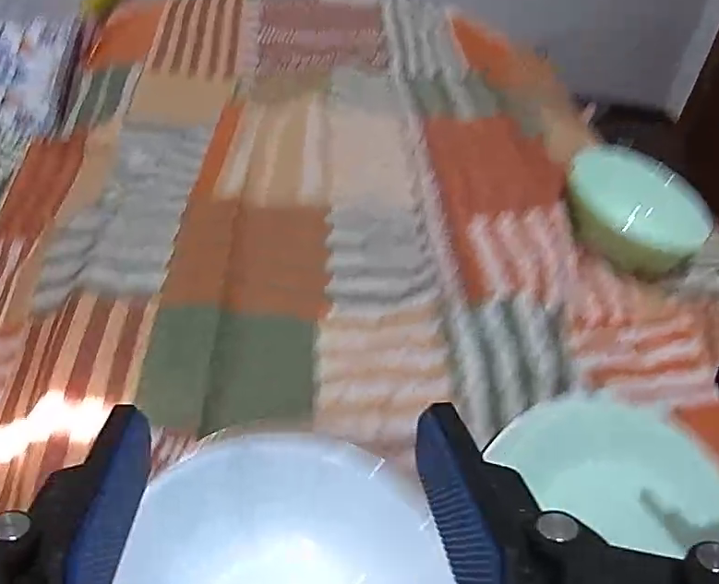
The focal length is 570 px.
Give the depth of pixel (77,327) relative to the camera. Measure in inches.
13.1 inches.
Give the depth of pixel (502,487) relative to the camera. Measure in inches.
3.6 inches.
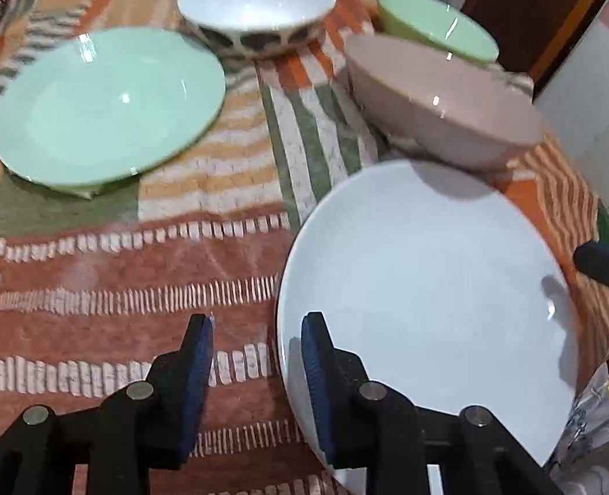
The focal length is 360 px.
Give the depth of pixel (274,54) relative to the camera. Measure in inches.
10.6 inches.
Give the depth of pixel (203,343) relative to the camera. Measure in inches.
4.0 inches.
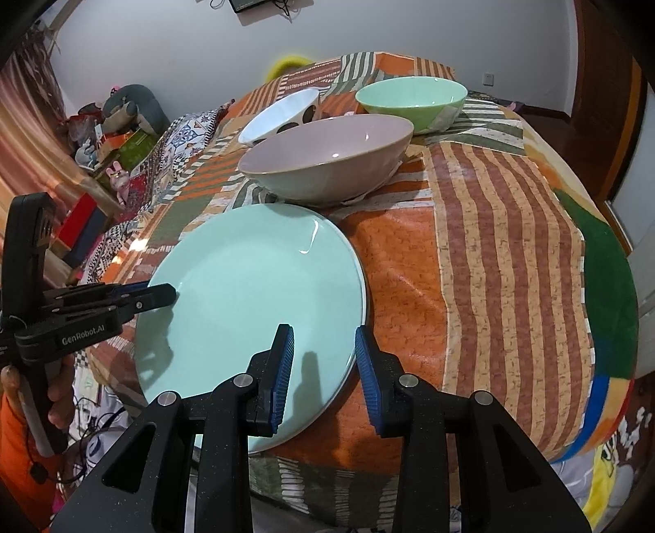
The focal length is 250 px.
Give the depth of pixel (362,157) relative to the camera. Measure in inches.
5.7 inches.
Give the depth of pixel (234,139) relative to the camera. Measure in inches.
17.5 inches.
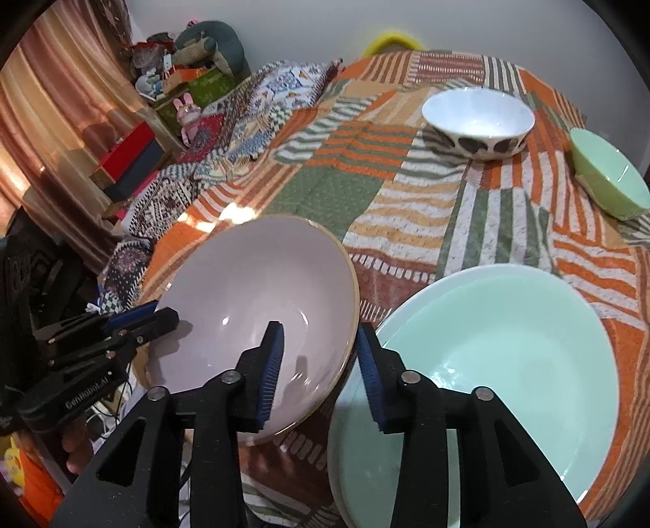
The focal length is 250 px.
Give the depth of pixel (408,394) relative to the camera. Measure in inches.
2.7 inches.
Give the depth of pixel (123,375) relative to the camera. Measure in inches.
3.9 inches.
